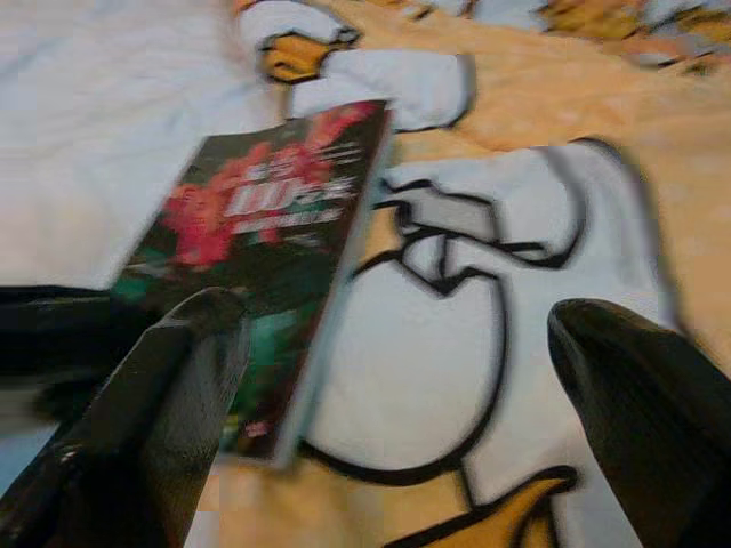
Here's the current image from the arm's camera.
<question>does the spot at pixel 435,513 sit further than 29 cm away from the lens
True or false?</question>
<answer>False</answer>
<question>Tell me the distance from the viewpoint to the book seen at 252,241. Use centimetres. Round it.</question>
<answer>23 cm</answer>
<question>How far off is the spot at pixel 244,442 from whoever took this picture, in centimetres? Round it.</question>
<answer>16 cm</answer>
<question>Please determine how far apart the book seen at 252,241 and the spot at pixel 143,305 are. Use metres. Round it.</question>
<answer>0.06 m</answer>
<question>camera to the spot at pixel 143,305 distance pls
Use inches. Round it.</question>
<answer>9 in</answer>
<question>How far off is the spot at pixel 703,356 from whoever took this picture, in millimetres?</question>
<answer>70 mm</answer>
